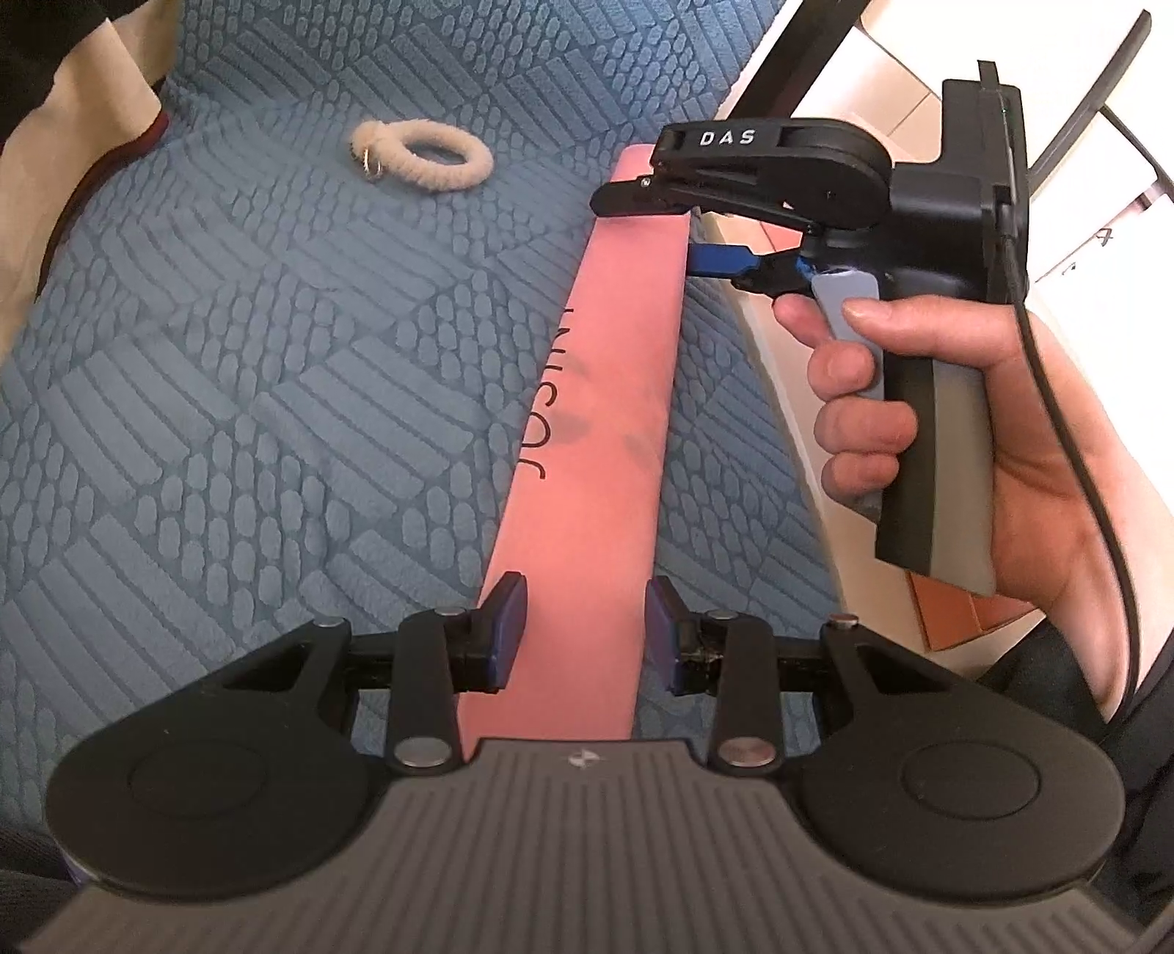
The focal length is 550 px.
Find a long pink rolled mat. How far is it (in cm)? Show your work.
Position in the image: (595, 412)
Endpoints: (513, 477), (658, 499)
Size in the image = sqrt((658 - 513)^2 + (499 - 477)^2) = 147 px
True size ≈ 4.8 cm
Distance from the camera = focal length * true size / size in the image = 550 * 4.8 / 147 = 18.0 cm
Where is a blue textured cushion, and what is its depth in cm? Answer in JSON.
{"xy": [221, 368], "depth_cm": 17.0}
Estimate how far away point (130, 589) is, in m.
0.124
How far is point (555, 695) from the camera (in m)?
0.137
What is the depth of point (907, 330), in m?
0.159
